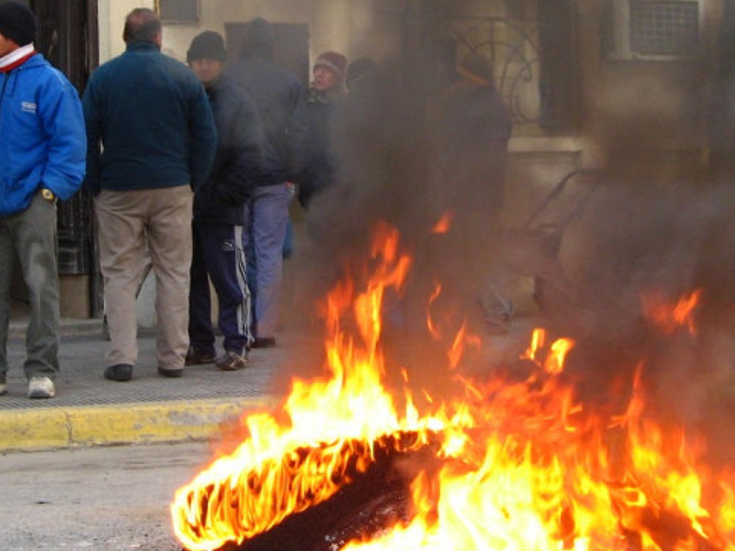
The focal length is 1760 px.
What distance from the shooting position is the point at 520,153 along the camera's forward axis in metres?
4.67

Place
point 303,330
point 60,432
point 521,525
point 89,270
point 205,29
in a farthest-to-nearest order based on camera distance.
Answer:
point 89,270
point 205,29
point 60,432
point 303,330
point 521,525

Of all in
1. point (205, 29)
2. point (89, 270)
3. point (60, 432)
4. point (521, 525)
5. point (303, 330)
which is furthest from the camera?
point (89, 270)

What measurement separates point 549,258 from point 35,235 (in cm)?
352

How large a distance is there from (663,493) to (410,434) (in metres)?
0.90

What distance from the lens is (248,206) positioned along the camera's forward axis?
881cm

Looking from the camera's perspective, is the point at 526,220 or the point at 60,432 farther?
the point at 60,432

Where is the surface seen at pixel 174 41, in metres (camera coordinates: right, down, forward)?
(-1.11, -1.35, 10.08)

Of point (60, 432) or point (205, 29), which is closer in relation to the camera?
point (60, 432)

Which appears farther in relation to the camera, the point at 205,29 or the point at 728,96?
the point at 205,29

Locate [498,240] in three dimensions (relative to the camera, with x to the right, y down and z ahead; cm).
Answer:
(35, -9, 469)

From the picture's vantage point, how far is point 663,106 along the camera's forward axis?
14.2 feet

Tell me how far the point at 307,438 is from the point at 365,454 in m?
0.20

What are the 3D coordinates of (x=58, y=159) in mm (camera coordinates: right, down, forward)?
(-1292, -486, 7357)

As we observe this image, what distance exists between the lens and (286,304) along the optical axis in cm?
539

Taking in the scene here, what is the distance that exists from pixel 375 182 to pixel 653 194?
38.5 inches

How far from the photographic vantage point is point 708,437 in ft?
13.3

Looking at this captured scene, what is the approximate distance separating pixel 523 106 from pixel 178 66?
12.7 ft

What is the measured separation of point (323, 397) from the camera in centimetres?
493

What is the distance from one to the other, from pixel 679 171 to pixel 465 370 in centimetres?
73

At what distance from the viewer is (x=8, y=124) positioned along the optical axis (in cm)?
734

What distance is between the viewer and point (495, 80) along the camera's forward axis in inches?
182

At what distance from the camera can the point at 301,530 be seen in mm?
4577
